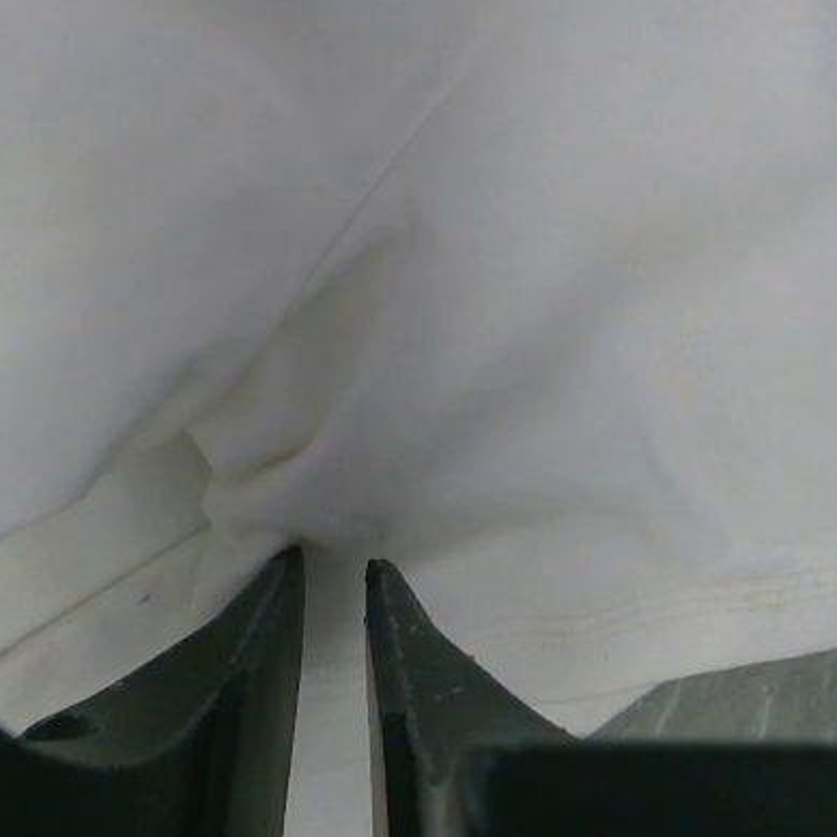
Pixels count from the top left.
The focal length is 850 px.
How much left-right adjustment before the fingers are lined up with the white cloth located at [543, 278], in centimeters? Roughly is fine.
right by 4 centimeters
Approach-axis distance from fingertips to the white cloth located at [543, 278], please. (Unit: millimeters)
39 millimeters
